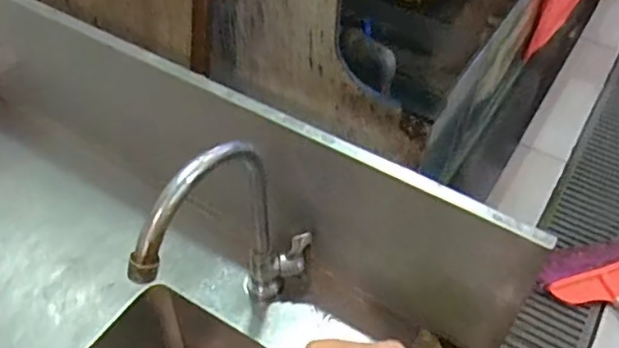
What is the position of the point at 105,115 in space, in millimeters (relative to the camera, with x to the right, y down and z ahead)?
(-302, -87, 925)

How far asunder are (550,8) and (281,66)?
92.6 centimetres

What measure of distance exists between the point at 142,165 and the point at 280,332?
30.6 centimetres

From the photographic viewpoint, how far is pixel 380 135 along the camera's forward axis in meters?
1.158

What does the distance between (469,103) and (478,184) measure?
212 mm

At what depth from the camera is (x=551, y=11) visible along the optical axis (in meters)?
1.739

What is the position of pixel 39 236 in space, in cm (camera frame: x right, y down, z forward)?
(-34.3, 8.0, 79.3)

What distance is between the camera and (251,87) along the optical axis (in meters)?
1.268

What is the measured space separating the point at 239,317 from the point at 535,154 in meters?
1.261

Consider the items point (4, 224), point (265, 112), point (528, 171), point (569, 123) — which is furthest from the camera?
point (569, 123)

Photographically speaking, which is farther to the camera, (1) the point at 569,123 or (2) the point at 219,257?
(1) the point at 569,123

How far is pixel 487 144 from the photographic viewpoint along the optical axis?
5.095 feet

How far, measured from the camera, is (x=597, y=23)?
2229 millimetres

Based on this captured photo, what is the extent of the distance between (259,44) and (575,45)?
4.159 ft

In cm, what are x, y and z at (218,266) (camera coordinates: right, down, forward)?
(-11.0, 11.2, 75.8)

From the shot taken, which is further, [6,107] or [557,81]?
[557,81]

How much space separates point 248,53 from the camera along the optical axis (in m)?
1.226

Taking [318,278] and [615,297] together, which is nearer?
[318,278]

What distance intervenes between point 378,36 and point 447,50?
223 millimetres

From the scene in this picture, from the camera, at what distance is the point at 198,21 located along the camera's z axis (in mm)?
1093

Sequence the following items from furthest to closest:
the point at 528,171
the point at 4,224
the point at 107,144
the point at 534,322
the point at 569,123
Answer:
the point at 569,123 → the point at 528,171 → the point at 534,322 → the point at 107,144 → the point at 4,224

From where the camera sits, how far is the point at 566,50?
1951 mm

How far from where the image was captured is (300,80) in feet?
3.921
